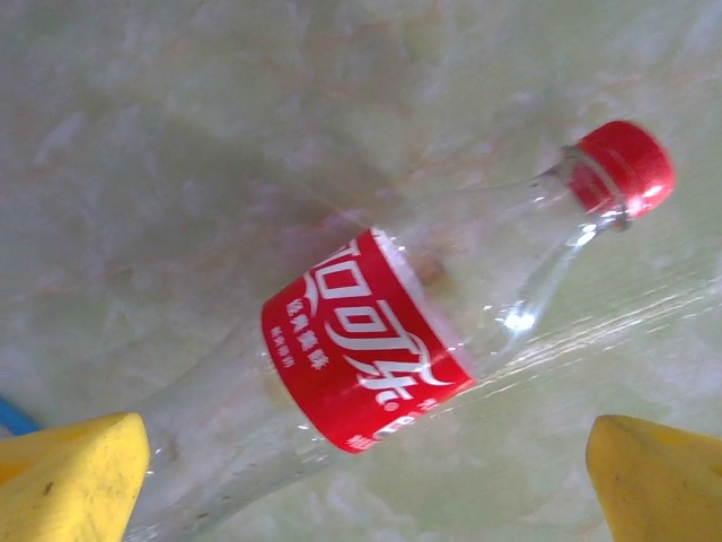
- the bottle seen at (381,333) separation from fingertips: 0.032 m
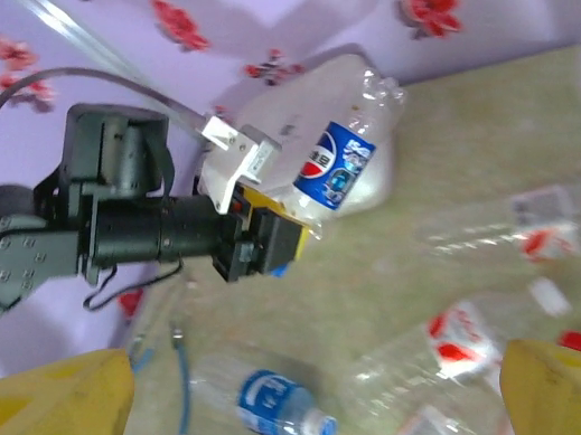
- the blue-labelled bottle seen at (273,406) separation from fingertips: 0.422 m
